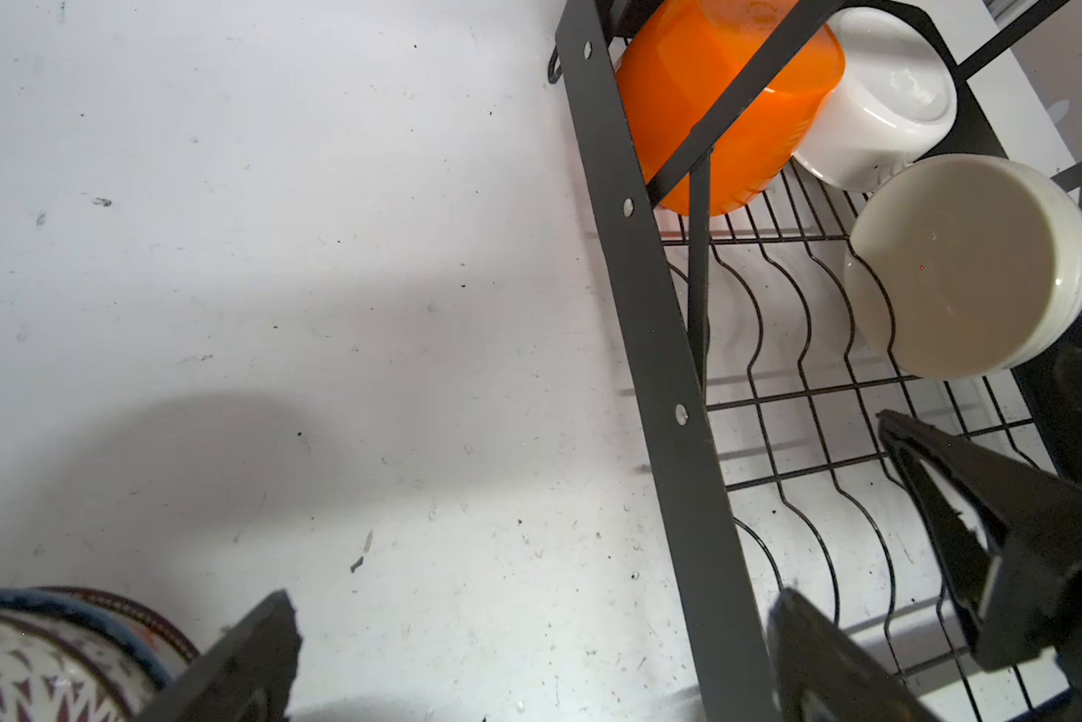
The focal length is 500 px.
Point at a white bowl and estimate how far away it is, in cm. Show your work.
Position in the image: (974, 243)
Opposite edges: (941, 156), (996, 369)
Span in the image = √((996 − 941)² + (369 − 156)²) = 220 px
Actual span ≈ 10.7 cm
Distance = focal length × actual span / span in the image = 500 × 10.7 / 220 = 24.3 cm
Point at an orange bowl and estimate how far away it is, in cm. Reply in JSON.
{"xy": [718, 18], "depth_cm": 23.8}
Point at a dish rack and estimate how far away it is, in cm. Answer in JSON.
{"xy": [757, 403], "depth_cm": 28.0}
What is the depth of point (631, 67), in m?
0.276
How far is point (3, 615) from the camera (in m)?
0.109
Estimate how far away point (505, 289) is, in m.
0.274
